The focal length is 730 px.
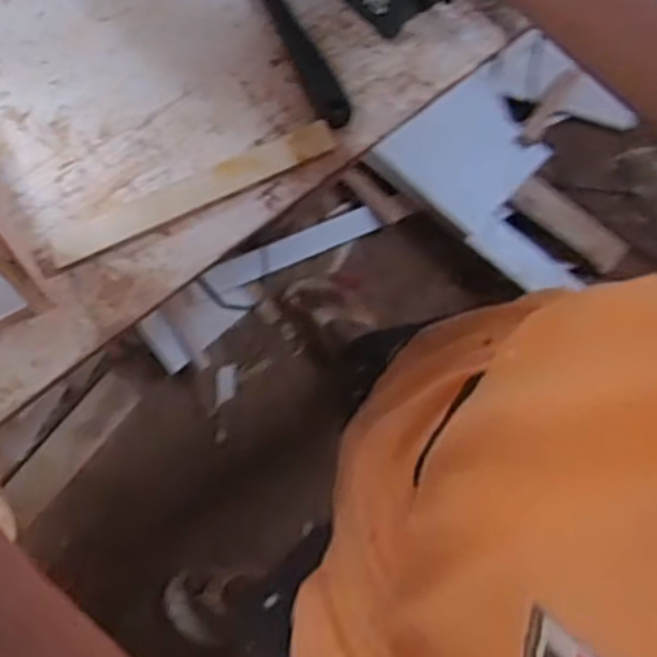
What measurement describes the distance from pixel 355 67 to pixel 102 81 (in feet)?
0.822

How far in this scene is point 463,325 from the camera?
2.164 ft

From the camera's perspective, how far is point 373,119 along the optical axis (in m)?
0.691

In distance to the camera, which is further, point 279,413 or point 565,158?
point 565,158

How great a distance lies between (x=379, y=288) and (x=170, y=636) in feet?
2.326

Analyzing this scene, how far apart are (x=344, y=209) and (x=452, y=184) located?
216 millimetres

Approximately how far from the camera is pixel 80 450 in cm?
133.4

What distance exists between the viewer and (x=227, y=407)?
142.1 cm

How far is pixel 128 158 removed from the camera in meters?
0.635

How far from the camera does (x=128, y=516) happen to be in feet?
4.435

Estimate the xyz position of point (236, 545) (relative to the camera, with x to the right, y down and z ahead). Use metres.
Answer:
(-0.178, 0.377, 1.391)

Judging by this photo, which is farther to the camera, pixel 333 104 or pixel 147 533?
pixel 147 533

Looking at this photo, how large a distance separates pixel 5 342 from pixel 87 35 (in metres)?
0.309

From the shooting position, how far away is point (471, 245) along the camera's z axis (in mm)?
1495

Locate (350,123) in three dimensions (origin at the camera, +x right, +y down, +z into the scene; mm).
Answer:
(19, -193, 682)

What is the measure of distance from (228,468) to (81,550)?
0.298 m

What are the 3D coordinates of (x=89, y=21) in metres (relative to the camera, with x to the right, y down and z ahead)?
(-0.236, -0.303, 0.656)

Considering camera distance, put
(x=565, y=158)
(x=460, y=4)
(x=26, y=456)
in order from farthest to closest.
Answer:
(x=565, y=158)
(x=26, y=456)
(x=460, y=4)

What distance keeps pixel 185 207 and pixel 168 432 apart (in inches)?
32.75

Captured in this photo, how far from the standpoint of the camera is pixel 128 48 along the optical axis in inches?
25.77

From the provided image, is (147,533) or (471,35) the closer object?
(471,35)

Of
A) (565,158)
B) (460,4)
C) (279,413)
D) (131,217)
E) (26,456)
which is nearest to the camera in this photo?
(131,217)

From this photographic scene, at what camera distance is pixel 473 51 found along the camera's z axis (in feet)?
2.418
